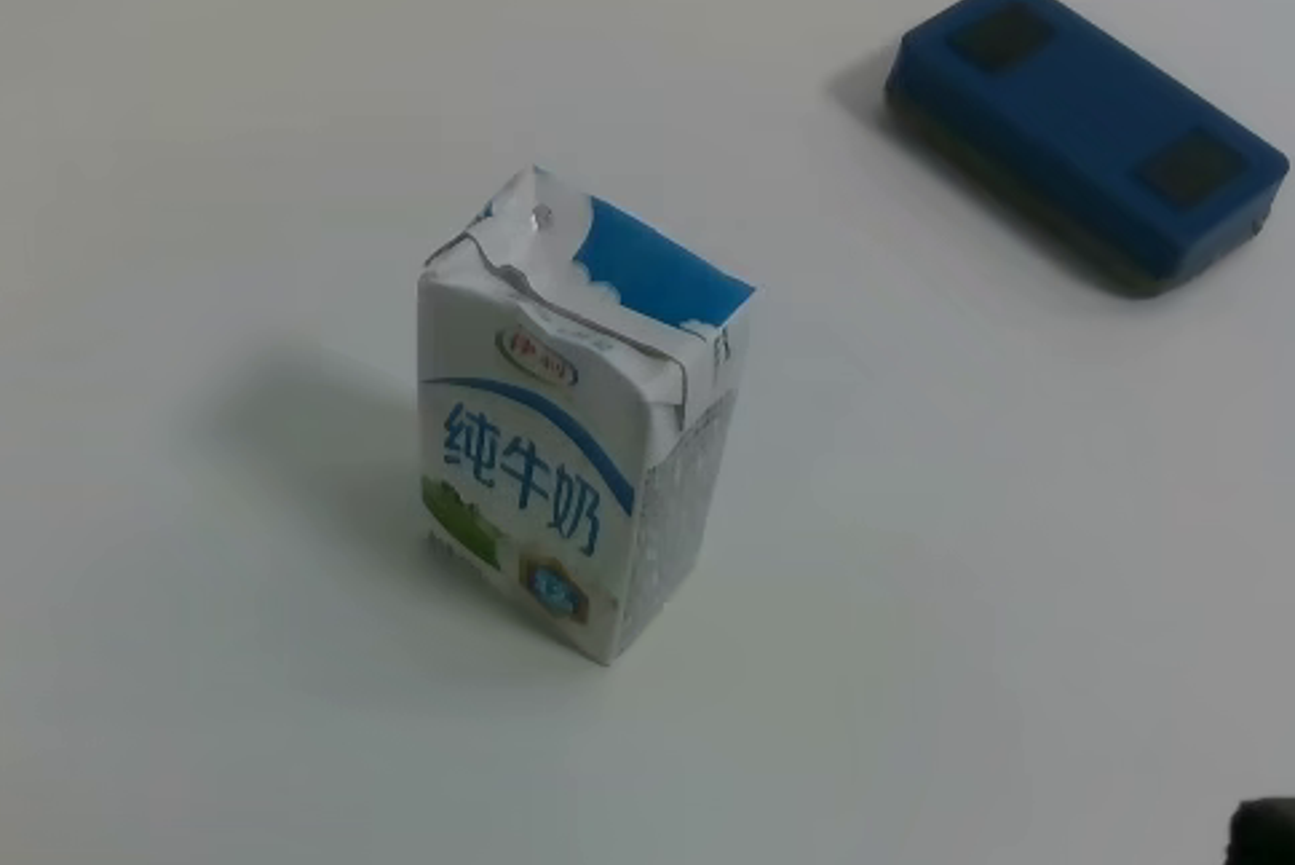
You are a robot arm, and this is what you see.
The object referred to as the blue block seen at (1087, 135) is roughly 117 mm long.
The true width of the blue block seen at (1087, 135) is 61 mm.
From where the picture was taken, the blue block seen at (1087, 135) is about 487 mm away.
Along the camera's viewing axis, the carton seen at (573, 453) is 362 mm out.
